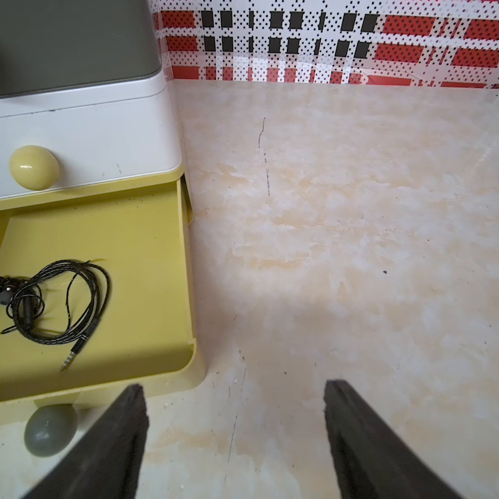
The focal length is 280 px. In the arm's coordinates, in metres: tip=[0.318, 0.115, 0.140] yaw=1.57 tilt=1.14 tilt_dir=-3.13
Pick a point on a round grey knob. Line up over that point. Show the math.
Round grey knob: at (52, 425)
Where the gripper would land: (240, 446)
Offset right in the image ≈ -0.116 m
Offset up in the image ≈ 0.006 m
Image right, in the arm's axes = (cos(yaw), sin(yaw)) = (cos(1.57), sin(1.57)) = (0.001, 1.000)
Image up, in the arm's axes = (-sin(yaw), cos(yaw)) = (-1.000, 0.001)
Move = offset right × image right + offset up × image up = -0.116 × (0.001, 1.000) + 0.006 × (-1.000, 0.001) = (-0.006, -0.116) m
New position = tip + move = (0.318, 0.115) + (-0.006, -0.116) = (0.312, -0.001) m
Distance to move = √((-0.006)² + (-0.116)²) = 0.116 m
Lined up already (within 0.02 m)? 0.116 ≥ 0.02, so no
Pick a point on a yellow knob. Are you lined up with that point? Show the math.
Yellow knob: at (32, 161)
Where the gripper would land: (240, 446)
Offset right in the image ≈ -0.138 m
Offset up in the image ≈ 0.138 m
Image right, in the arm's axes = (cos(yaw), sin(yaw)) = (cos(1.57), sin(1.57)) = (0.001, 1.000)
Image up, in the arm's axes = (-sin(yaw), cos(yaw)) = (-1.000, 0.001)
Move = offset right × image right + offset up × image up = -0.138 × (0.001, 1.000) + 0.138 × (-1.000, 0.001) = (-0.138, -0.138) m
New position = tip + move = (0.318, 0.115) + (-0.138, -0.138) = (0.180, -0.023) m
Distance to move = √((-0.138)² + (-0.138)²) = 0.195 m
Lined up (within 0.02 m)? 0.195 ≥ 0.02, so no
